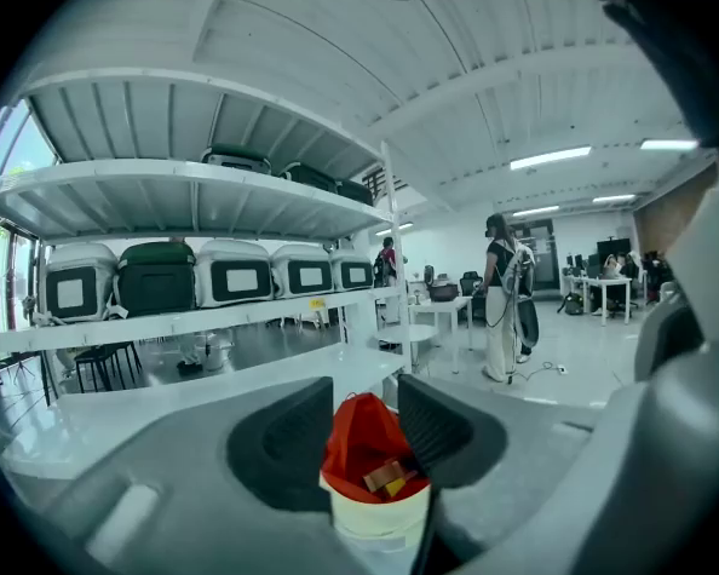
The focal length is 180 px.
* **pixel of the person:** column 502, row 299
